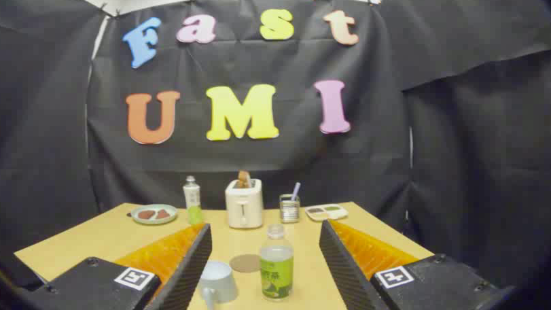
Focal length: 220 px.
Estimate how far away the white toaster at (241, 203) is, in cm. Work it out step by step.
True span ≈ 11.7 cm
Endpoints: (226, 205), (262, 202)
Span in pixels = √((262 − 226)² + (205 − 202)²) = 36 px
Depth = focal length × true span ÷ span in pixels = 220 × 11.7 ÷ 36 = 71.5 cm
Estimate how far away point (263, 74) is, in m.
1.02
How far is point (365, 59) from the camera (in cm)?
102.1
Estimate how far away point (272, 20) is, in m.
1.02
